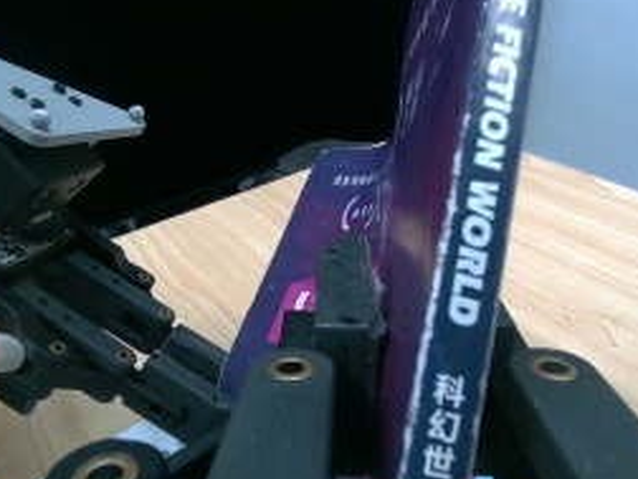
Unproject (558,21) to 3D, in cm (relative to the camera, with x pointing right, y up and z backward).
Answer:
(65.9, 59.9, -148.7)

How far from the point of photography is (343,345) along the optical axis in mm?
78

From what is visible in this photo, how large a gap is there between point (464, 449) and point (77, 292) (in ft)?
0.680

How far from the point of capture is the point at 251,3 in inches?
54.05

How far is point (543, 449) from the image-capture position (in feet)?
0.194

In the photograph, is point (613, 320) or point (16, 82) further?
point (613, 320)

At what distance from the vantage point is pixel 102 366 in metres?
0.190

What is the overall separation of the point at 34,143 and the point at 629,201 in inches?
16.91

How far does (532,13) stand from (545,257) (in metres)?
0.347

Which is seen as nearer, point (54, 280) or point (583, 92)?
point (54, 280)

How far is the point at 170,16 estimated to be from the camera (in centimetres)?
127.4

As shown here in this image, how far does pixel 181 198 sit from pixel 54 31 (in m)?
0.521

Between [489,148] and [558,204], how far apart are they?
1.374 ft

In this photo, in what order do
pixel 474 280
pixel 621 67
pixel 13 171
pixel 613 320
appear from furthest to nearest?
1. pixel 621 67
2. pixel 613 320
3. pixel 13 171
4. pixel 474 280

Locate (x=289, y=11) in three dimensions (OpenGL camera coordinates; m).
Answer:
(-0.074, 0.593, -1.440)

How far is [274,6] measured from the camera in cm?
141.2

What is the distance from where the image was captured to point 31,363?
18.6 cm

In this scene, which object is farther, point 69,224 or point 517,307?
point 517,307

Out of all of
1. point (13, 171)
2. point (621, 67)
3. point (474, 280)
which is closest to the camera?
point (474, 280)

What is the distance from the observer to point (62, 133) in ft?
0.573

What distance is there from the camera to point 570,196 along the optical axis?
447 millimetres

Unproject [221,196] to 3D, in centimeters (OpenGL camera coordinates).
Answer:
(-27.8, 12.3, -160.0)

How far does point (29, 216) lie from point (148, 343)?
6.8 centimetres
